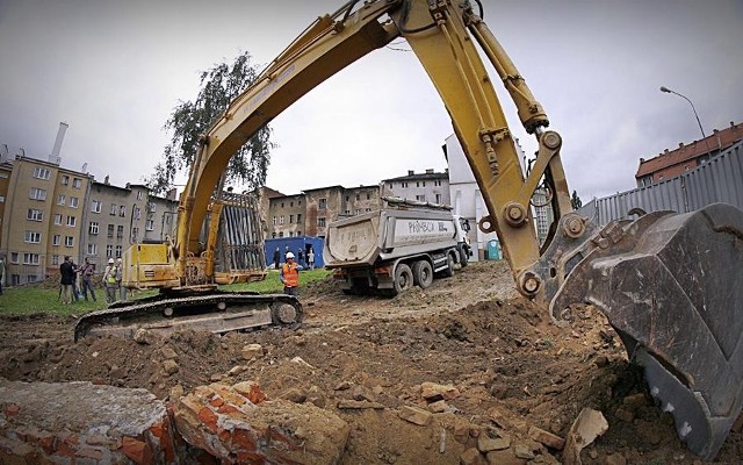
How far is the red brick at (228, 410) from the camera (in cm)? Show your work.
Opposite edges: (218, 407), (239, 411)
Actual size ≈ 14.6 cm
Size in the image = √((239 − 218)² + (411 − 407)²) = 21 px
Focal length ≈ 410 px
Distance from the camera = focal length × actual size ÷ size in the image = 410 × 14.6 ÷ 21 = 285.0 cm
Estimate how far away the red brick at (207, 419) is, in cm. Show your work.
Opposite edges: (199, 411), (216, 430)
Actual size ≈ 17.1 cm
Size in the image = √((216 − 199)² + (430 − 411)²) = 25 px
Distance from the camera = focal length × actual size ÷ size in the image = 410 × 17.1 ÷ 25 = 280.4 cm
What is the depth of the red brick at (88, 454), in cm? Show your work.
Opposite edges: (75, 455), (102, 455)
Actual size ≈ 16.4 cm
Size in the image = 102 − 75 = 27 px
Distance from the camera = focal length × actual size ÷ size in the image = 410 × 16.4 ÷ 27 = 249.0 cm
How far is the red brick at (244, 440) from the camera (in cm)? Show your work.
Opposite edges: (232, 440), (257, 440)
Actual size ≈ 15.8 cm
Size in the image = 257 − 232 = 25 px
Distance from the camera = focal length × actual size ÷ size in the image = 410 × 15.8 ÷ 25 = 259.1 cm
